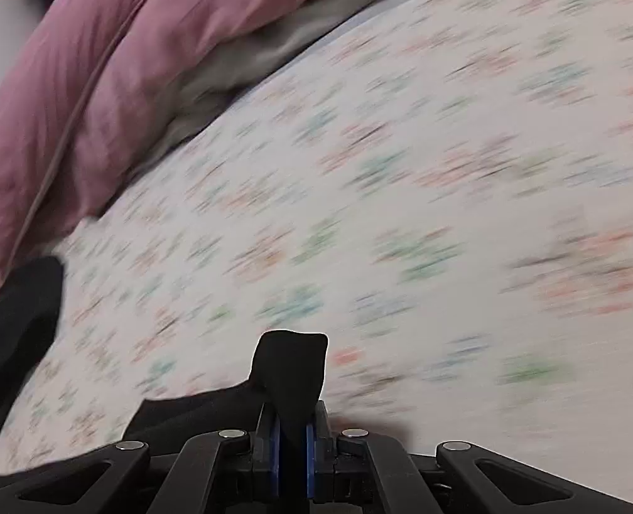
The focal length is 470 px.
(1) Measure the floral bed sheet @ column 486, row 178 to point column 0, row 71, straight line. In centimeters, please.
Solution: About 213.7 cm.
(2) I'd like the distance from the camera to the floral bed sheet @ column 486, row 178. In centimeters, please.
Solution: About 21.4 cm.
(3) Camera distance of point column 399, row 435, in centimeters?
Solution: About 16.3 cm.
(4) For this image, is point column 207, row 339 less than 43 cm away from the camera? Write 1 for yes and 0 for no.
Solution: 1
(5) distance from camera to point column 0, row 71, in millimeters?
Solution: About 1578 mm.
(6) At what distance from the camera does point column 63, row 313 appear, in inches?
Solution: About 21.9 in.
